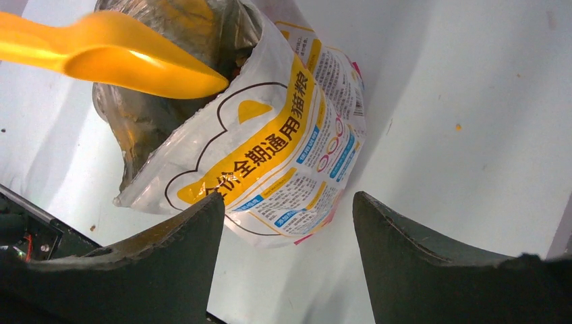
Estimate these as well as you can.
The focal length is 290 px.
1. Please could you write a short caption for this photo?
Gripper near a printed plastic bag
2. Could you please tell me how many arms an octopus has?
An octopus has eight arms.
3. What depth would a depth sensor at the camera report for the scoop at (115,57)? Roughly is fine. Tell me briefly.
20 centimetres, roughly.
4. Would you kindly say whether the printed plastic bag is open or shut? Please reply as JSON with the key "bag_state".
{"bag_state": "open"}
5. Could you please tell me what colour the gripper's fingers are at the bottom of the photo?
The gripper's fingers are black.
